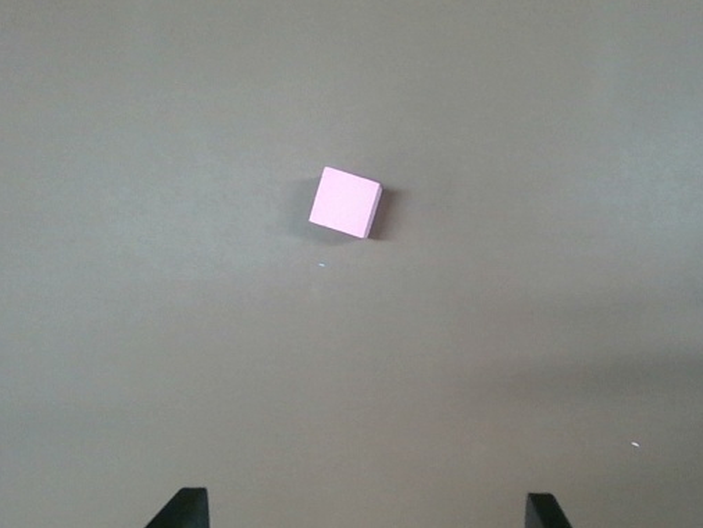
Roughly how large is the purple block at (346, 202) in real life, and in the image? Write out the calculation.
Physical span ≈ 6.2 cm
Opposite edges: (317, 194), (374, 211)
Span in the image = sqrt((374 - 317)^2 + (211 - 194)^2) = 59 px
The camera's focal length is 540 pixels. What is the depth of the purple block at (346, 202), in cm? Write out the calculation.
Distance from the camera = focal length * physical span / span in the image = 540 * 6.2 / 59 = 56.7 cm
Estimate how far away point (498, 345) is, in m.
0.64
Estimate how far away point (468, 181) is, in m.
0.62
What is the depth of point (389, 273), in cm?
63.4
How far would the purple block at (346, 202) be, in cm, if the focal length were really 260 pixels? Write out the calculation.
Distance from the camera = focal length * physical span / span in the image = 260 * 6.2 / 59 = 27.3 cm
